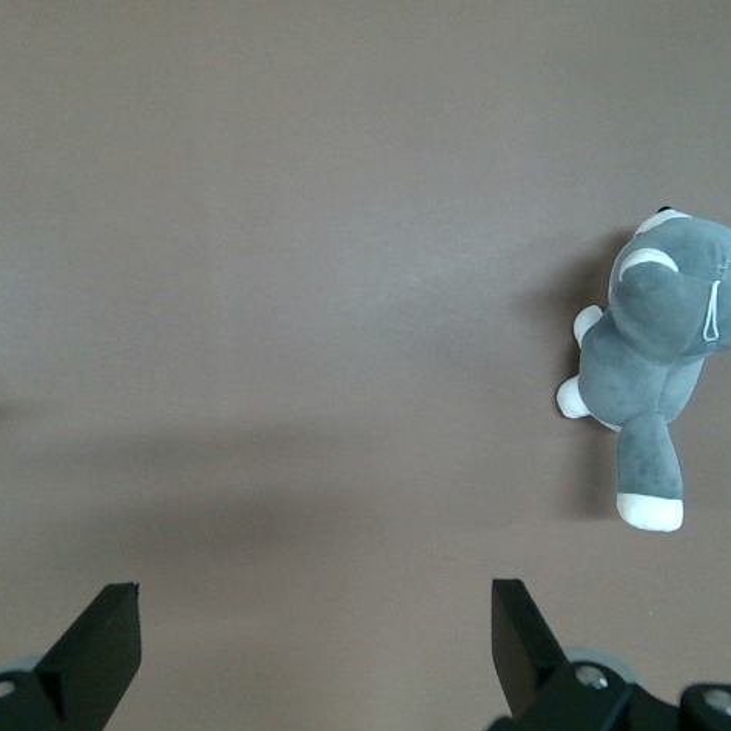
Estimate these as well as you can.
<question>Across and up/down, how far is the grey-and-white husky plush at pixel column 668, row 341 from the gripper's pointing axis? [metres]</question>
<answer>It's 0.263m to the right and 0.048m up in the gripper's frame.</answer>
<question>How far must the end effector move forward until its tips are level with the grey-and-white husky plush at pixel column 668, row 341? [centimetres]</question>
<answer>31.4cm in the pointing direction.</answer>
